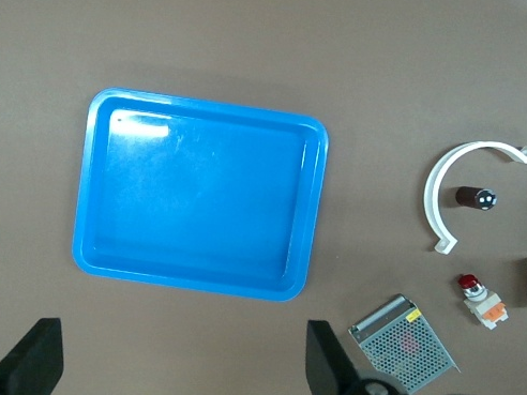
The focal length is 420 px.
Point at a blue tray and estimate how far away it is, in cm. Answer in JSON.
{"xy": [200, 192], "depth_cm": 60.7}
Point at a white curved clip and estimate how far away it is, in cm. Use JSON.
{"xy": [522, 154], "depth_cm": 57.9}
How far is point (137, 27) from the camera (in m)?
0.590
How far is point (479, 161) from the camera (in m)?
0.610
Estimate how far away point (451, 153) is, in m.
0.593
